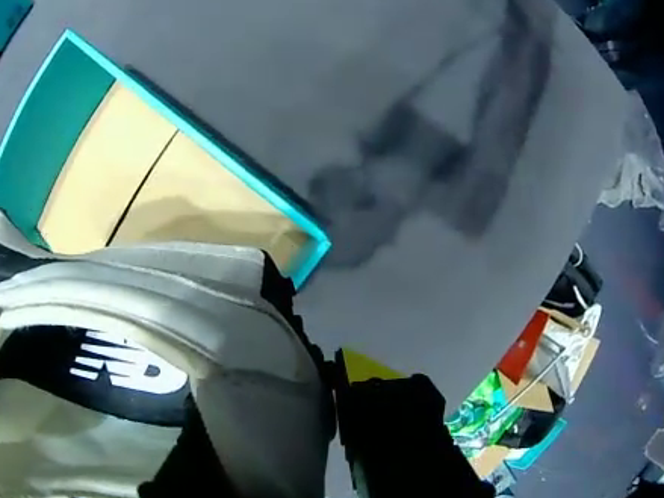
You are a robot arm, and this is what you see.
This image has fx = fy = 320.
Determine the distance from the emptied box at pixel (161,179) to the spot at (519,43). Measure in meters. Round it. 0.56 m
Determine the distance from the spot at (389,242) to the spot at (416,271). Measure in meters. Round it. 0.05 m
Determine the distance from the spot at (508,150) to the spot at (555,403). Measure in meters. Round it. 1.09 m
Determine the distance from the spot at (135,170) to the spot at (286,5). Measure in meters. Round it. 0.30 m
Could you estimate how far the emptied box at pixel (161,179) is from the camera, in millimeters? 355 mm
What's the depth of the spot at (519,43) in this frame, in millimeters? 361 mm
